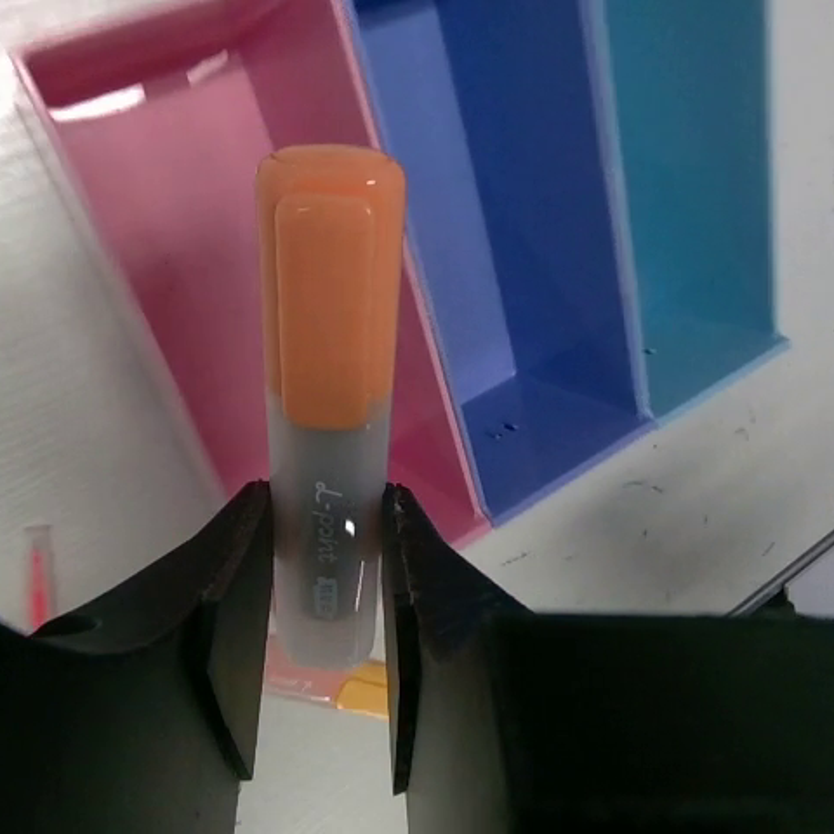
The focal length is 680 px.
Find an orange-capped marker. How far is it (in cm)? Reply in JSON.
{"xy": [329, 365], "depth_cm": 11.3}
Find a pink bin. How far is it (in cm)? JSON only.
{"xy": [160, 157], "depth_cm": 21.1}
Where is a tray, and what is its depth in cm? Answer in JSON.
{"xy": [506, 261], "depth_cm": 27.2}
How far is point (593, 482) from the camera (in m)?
0.347
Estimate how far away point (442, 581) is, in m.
0.091
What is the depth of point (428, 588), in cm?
8.8
